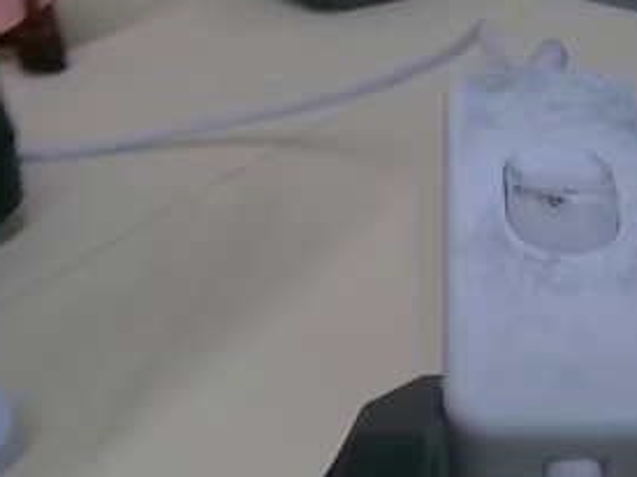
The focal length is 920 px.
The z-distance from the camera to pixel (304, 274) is 13.1 inches.
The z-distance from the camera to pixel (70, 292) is 13.1 inches.
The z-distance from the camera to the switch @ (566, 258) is 3.8 inches.
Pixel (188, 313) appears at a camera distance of 12.5 inches.
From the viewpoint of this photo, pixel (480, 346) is 3.6 inches away.
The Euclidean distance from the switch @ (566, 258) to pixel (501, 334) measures 0.5 inches.
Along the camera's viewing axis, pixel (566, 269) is 3.8 inches out.
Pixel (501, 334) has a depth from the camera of 3.6 inches.
